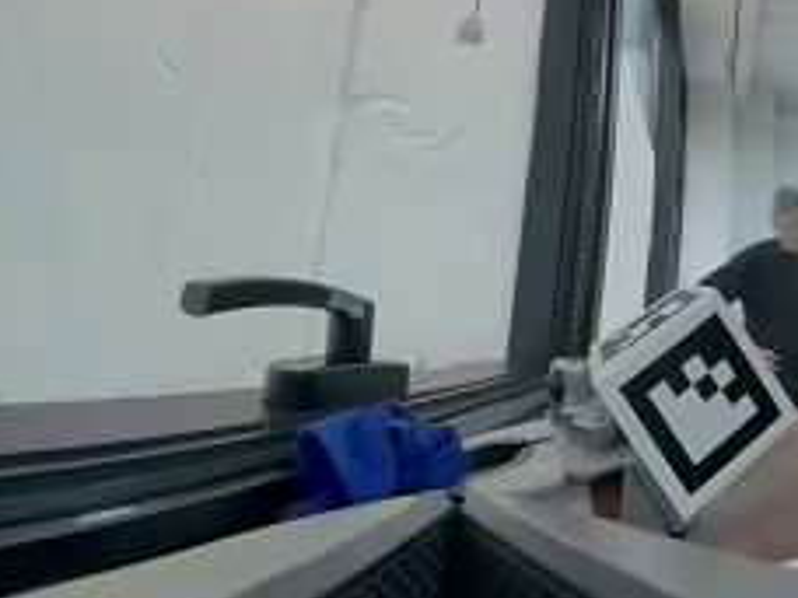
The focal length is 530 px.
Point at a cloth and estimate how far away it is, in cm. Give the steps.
Position in the image: (376, 463)
Edge pixels: (295, 468), (461, 440)
Span in pixels = sqrt((461 - 295)**2 + (468 - 440)**2) = 168 px
Physical span ~ 7.4 cm
Depth = focal length * physical span / span in pixels = 530 * 7.4 / 168 = 23.3 cm
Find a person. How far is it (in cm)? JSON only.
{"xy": [778, 285], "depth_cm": 196.8}
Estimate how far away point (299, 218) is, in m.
0.324
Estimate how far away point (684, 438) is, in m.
0.185
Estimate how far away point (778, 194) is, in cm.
201.6
